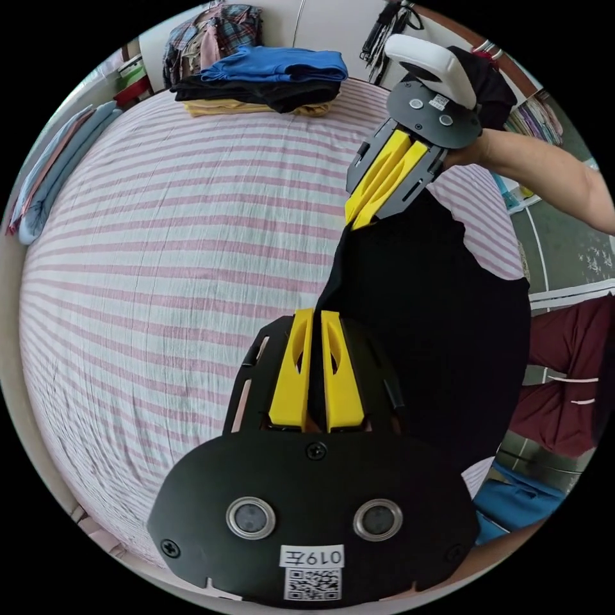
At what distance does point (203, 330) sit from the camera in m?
0.162

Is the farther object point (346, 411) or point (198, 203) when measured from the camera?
point (198, 203)

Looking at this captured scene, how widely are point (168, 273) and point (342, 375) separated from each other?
20.7 centimetres

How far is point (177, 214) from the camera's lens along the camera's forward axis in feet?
0.556

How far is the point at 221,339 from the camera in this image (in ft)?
0.538

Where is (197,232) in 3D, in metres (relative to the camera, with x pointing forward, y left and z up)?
(0.171, 0.131, 0.095)

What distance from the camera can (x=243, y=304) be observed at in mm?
170

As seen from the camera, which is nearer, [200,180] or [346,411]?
[346,411]

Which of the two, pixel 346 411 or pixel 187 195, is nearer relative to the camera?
pixel 346 411

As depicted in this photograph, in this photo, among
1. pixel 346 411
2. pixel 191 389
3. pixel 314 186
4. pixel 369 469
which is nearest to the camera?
pixel 369 469

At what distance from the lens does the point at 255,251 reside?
0.177 metres

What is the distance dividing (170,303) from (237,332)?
8.5 cm

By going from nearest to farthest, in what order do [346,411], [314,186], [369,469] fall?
[369,469], [346,411], [314,186]

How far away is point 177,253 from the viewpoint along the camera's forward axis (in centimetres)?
16.6

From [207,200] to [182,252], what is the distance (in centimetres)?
7.5

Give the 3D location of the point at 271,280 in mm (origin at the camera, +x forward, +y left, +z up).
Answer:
(176, 40, 34)

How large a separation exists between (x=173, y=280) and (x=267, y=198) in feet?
0.469

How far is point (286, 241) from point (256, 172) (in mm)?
120

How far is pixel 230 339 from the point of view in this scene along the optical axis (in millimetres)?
165

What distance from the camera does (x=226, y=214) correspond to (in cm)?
17.7

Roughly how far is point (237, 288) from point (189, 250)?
79mm

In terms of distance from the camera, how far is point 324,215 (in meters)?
0.192
